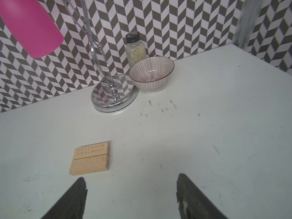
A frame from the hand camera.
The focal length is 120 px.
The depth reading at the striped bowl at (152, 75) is 36.9 centimeters.
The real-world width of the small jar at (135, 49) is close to 5.5 centimeters.
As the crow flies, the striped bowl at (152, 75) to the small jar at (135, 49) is 8.2 centimeters.
